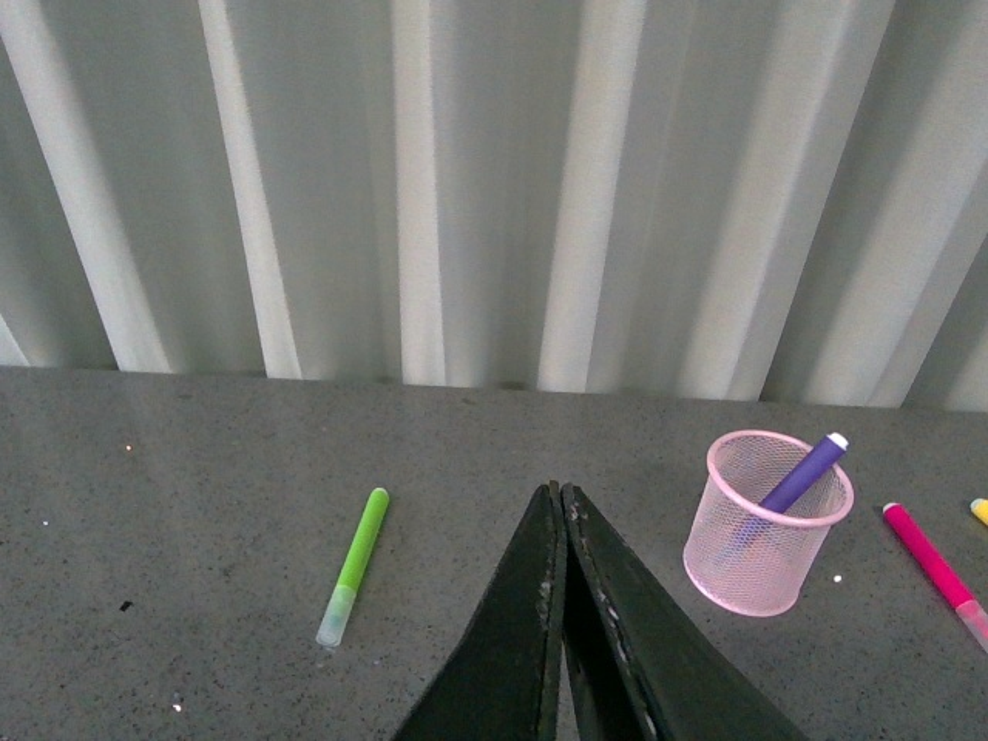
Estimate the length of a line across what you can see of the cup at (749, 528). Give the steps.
Real size ≈ 12.5 cm
Edges: (709, 597), (801, 442)
Size in the image = √((801 - 709)² + (597 - 442)²) = 180 px
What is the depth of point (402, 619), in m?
0.400
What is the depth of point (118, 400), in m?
0.602
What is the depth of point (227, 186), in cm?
57.6
